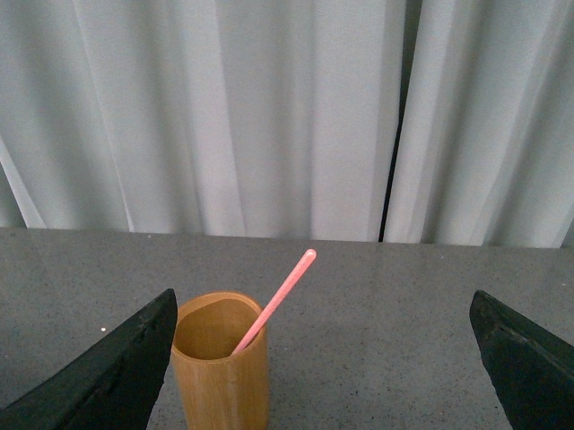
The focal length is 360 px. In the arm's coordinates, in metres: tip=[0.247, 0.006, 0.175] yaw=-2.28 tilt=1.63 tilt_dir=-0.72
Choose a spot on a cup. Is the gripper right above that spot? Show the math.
Cup: at (224, 387)
Where the gripper would land: below the image
Offset right in the image ≈ -0.060 m
Offset up in the image ≈ 0.105 m
Image right, in the arm's axes = (cos(yaw), sin(yaw)) = (cos(-2.28), sin(-2.28)) = (-0.651, -0.759)
Image up, in the arm's axes = (-sin(yaw), cos(yaw)) = (0.759, -0.651)
Move = offset right × image right + offset up × image up = -0.060 × (-0.651, -0.759) + 0.105 × (0.759, -0.651) = (0.119, -0.023) m
Goal = tip + move = (0.247, 0.006) + (0.119, -0.023) = (0.366, -0.017) m
Length of the move = √(0.119² + (-0.023)²) = 0.121 m
Lined up (within 0.02 m)? 0.121 ≥ 0.02, so no
